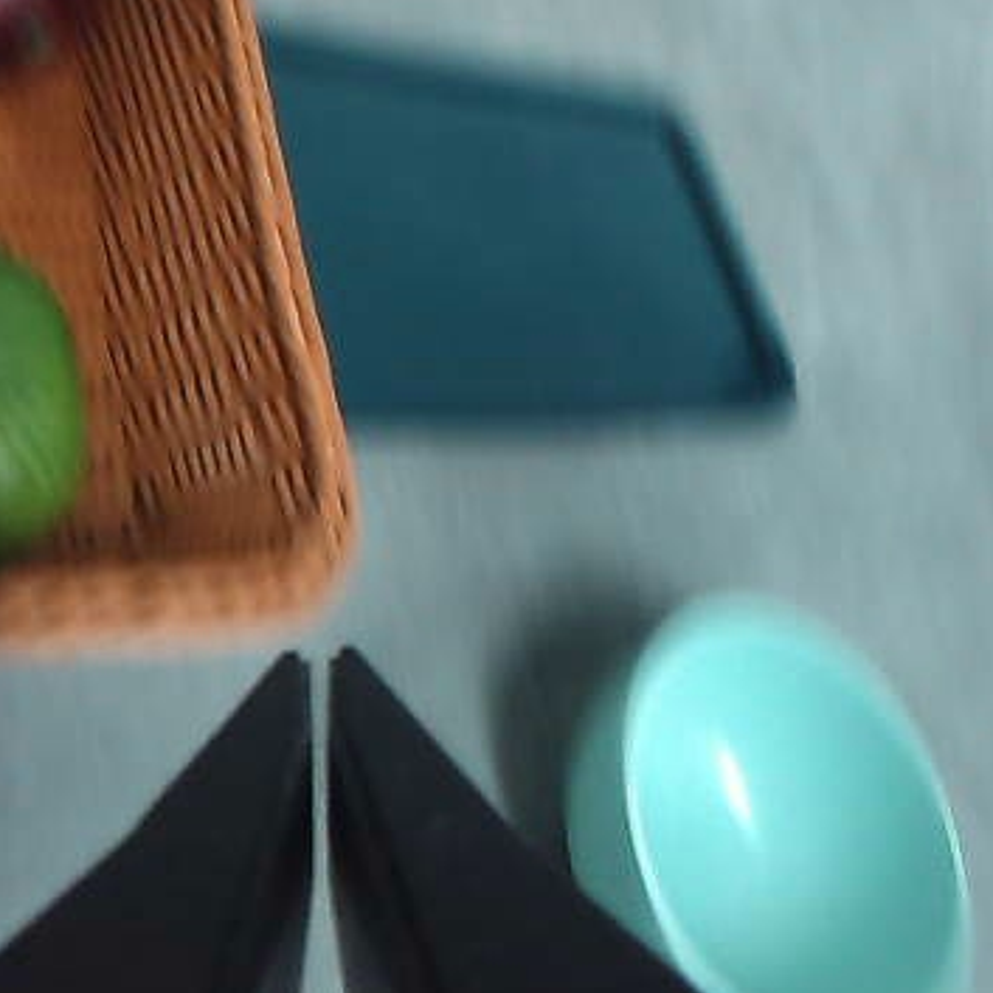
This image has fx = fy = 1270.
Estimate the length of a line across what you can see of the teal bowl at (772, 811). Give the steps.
Real size: about 12.2 cm
Opposite edges: (617, 680), (969, 987)
Apparent size = sqrt((969 - 617)^2 + (987 - 680)^2) = 467 px
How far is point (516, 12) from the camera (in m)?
0.556
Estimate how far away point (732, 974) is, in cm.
35.1
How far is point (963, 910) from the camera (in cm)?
35.5
